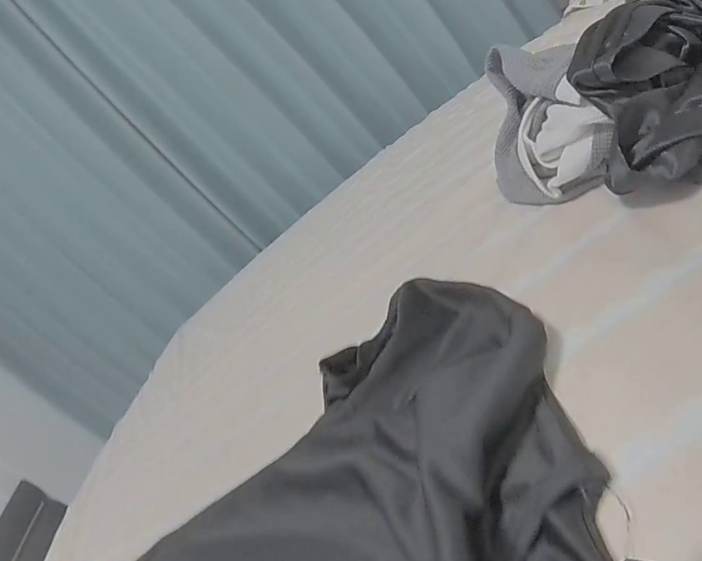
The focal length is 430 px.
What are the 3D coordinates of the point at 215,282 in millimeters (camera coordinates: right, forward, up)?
(-557, 1770, 2)

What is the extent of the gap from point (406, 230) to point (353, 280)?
87mm

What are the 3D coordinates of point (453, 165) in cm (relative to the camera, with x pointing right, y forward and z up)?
(14.0, 59.3, 16.3)

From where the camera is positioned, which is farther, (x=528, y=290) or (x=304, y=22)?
(x=304, y=22)

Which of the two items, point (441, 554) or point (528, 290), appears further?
point (528, 290)

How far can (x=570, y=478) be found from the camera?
0.451 ft

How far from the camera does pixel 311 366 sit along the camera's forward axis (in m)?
0.42

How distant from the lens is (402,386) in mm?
265

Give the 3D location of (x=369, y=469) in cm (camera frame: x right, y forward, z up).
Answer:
(0.9, 22.8, -10.6)

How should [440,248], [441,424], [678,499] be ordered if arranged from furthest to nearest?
[440,248], [441,424], [678,499]

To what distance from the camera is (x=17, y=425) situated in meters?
1.96

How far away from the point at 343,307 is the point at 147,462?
0.43m

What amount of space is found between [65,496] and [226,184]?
73.67 inches

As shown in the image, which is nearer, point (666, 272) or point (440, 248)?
point (666, 272)

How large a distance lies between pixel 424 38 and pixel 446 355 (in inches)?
52.97

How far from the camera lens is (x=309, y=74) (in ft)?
4.56

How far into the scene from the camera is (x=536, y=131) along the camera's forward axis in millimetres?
325

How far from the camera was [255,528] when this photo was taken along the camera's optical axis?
0.27 metres

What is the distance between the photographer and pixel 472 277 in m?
0.33

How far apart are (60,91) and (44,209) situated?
0.49 m

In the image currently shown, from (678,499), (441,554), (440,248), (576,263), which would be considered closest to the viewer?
(678,499)

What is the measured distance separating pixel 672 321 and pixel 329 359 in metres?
0.21

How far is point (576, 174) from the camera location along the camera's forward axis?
29.6 cm
